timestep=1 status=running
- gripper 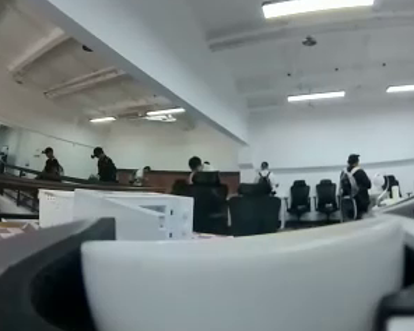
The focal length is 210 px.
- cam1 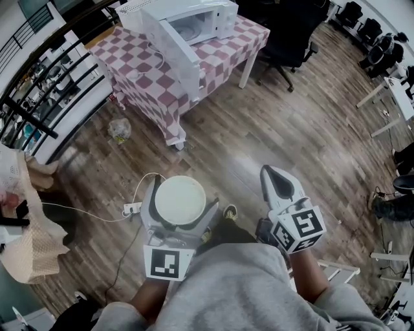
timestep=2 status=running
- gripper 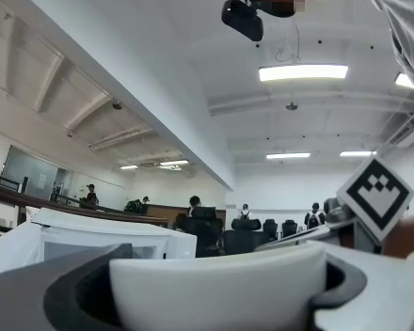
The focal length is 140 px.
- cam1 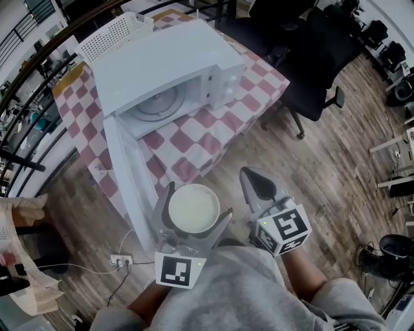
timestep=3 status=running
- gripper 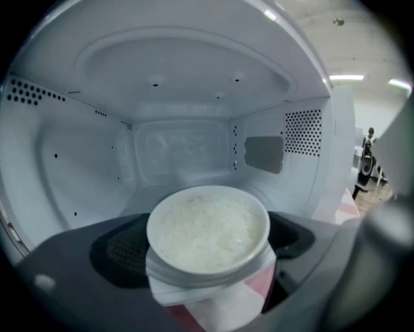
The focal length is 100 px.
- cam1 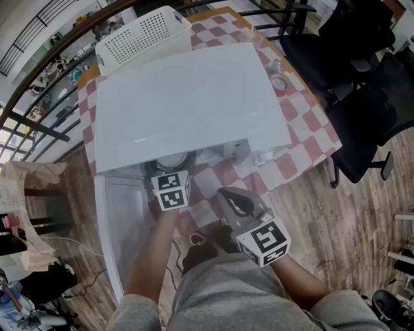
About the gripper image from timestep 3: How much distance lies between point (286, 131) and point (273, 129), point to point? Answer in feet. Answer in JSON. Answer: {"value_ft": 0.1}
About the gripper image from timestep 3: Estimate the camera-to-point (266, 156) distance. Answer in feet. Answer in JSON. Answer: {"value_ft": 0.6}
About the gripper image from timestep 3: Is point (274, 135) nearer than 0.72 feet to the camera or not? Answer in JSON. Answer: {"value": true}
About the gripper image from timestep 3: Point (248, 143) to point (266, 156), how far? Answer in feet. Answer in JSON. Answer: {"value_ft": 0.2}
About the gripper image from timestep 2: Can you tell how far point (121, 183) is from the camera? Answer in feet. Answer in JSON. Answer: {"value_ft": 17.7}
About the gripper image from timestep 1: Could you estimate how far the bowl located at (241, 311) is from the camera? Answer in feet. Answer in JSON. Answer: {"value_ft": 0.2}
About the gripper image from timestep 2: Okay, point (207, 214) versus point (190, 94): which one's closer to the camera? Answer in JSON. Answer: {"value": "point (207, 214)"}
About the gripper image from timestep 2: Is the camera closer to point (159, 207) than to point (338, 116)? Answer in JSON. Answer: {"value": false}
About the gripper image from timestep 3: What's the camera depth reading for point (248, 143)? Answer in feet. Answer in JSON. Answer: {"value_ft": 0.7}
